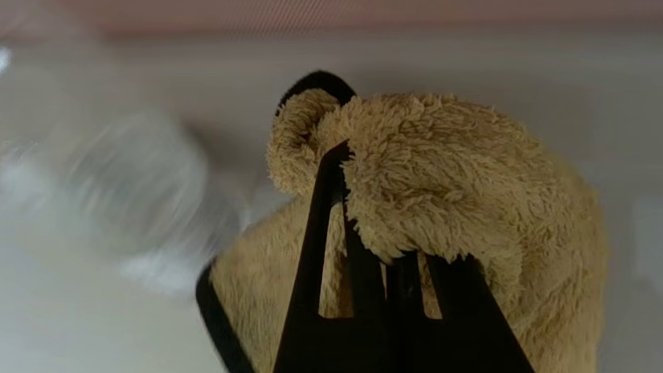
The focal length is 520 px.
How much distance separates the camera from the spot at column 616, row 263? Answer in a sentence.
The spot at column 616, row 263 sits 25.6 centimetres from the camera.
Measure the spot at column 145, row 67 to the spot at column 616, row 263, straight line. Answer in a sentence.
In the real scene, the spot at column 145, row 67 and the spot at column 616, row 263 are separated by 24.9 centimetres, point to point.
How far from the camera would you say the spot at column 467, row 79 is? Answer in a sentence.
The spot at column 467, row 79 appears at a camera distance of 23.8 centimetres.
